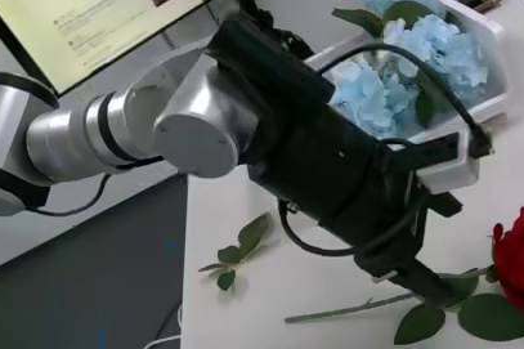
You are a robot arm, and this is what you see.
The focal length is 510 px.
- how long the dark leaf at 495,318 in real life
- ~6.4 cm
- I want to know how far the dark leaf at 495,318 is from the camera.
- ~48.0 cm
